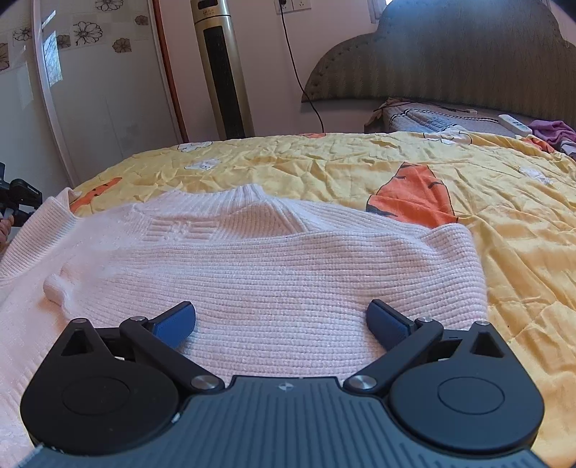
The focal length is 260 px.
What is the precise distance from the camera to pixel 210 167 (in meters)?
0.438

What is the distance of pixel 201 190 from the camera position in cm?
36.0

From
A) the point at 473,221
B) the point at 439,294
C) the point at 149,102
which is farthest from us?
the point at 149,102

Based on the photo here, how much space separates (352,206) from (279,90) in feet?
3.764

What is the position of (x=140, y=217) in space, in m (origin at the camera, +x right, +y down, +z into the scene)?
(-0.173, -0.029, 0.293)

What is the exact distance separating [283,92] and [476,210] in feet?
3.872

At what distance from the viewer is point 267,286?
0.176 meters

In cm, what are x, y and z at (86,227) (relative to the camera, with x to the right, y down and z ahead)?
(-28.4, -2.1, 31.2)

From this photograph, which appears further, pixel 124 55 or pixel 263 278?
pixel 124 55

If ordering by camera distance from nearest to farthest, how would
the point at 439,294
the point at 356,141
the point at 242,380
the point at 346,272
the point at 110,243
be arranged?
the point at 242,380 < the point at 439,294 < the point at 346,272 < the point at 110,243 < the point at 356,141

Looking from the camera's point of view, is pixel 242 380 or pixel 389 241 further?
pixel 389 241

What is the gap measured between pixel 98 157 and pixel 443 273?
1217 mm

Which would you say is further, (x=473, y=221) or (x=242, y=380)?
(x=473, y=221)

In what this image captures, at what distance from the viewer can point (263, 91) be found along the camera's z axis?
1.177m

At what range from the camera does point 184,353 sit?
0.462 feet

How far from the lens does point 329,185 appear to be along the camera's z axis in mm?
307

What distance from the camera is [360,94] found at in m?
1.066

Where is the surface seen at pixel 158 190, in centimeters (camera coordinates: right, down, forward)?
(-19.7, -8.0, 38.8)

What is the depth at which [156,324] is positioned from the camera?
9.7cm

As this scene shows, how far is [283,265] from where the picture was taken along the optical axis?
0.189 metres

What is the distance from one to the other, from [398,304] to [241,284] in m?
0.104

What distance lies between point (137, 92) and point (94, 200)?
983 millimetres

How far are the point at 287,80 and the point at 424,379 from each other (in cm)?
133.5
